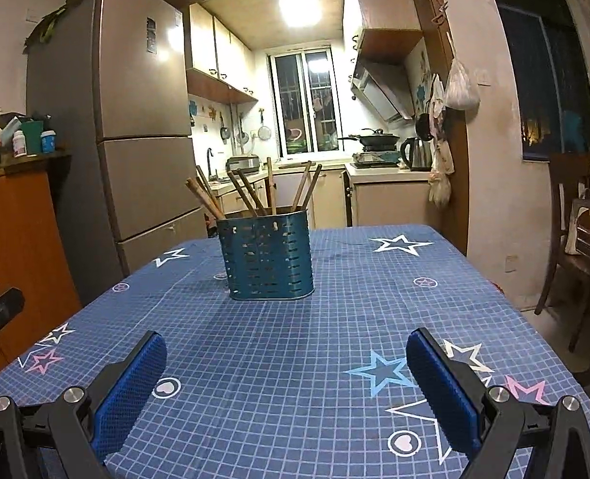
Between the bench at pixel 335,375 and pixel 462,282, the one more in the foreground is the bench at pixel 335,375.
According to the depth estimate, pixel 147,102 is 96.7 centimetres from the camera.
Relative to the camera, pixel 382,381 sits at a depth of 27.3 centimetres.
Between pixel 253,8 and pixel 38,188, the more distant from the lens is pixel 253,8.
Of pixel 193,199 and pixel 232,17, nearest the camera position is pixel 193,199.
